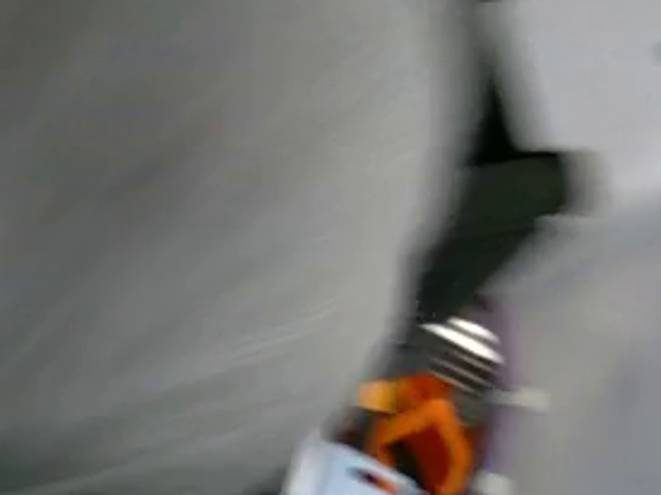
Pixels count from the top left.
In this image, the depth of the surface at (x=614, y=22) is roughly 20.2 cm.
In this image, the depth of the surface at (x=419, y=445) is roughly 32.6 cm.
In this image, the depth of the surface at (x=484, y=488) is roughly 32.5 cm.
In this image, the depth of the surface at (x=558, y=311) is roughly 36.4 cm.
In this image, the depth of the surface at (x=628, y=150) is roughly 19.0 cm.
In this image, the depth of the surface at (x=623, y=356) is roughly 36.7 cm.
